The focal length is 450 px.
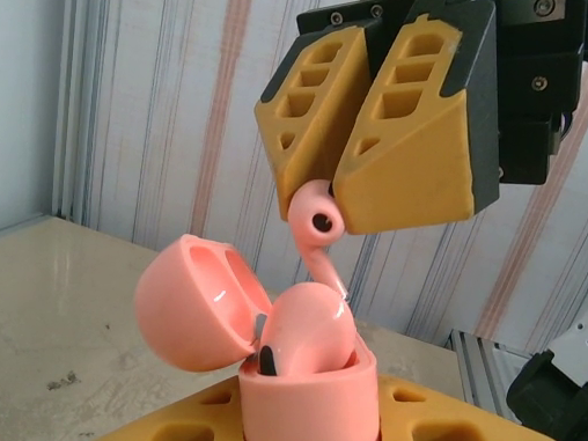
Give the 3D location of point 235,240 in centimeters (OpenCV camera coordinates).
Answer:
(-10.2, 3.5, 79.8)

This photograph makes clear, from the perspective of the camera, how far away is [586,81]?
61.6 centimetres

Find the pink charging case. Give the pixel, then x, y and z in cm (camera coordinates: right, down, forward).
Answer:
[308,435], at (0.2, 2.8, 5.8)

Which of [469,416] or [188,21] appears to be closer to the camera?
[469,416]

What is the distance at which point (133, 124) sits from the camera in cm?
78.6

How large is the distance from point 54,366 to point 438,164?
48.7 centimetres

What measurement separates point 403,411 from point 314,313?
2.2 centimetres

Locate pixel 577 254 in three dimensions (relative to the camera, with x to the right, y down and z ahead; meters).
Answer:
(0.437, 0.052, 0.677)

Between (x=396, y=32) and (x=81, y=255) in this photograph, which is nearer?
(x=396, y=32)

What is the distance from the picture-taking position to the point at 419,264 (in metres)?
0.734

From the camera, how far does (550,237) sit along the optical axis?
67.9 cm

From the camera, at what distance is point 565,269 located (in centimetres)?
68.6

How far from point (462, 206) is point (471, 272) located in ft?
2.159

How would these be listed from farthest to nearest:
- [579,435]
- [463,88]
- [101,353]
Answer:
[101,353]
[579,435]
[463,88]

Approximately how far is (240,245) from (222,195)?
3.71 inches

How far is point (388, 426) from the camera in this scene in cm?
6.6

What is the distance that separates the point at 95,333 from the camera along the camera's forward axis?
0.531 m

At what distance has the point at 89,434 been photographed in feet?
1.317
